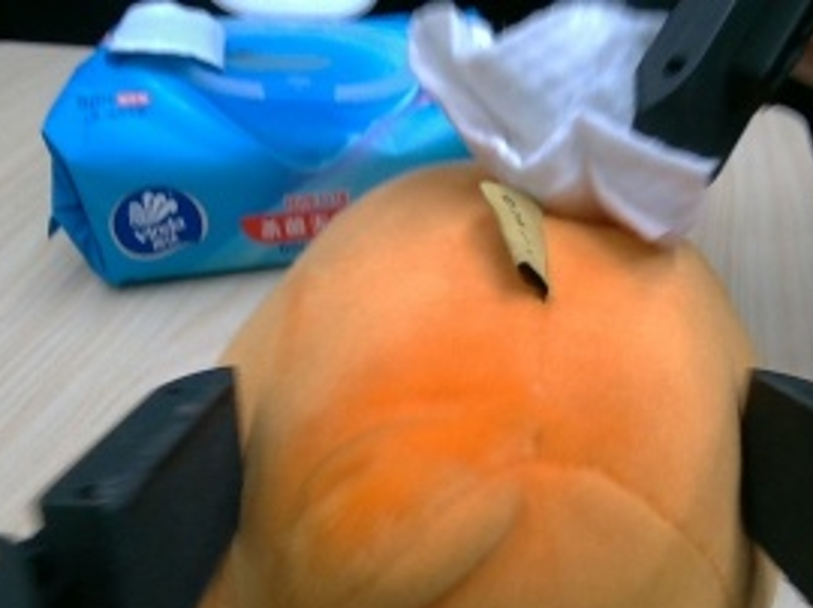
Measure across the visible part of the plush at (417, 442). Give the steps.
True size ≈ 6.6 cm
Edge pixels: (245, 442), (736, 442)
Apparent size = 736 − 245 = 491 px
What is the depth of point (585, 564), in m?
0.075
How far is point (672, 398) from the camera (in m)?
0.081
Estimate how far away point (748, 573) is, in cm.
8.9
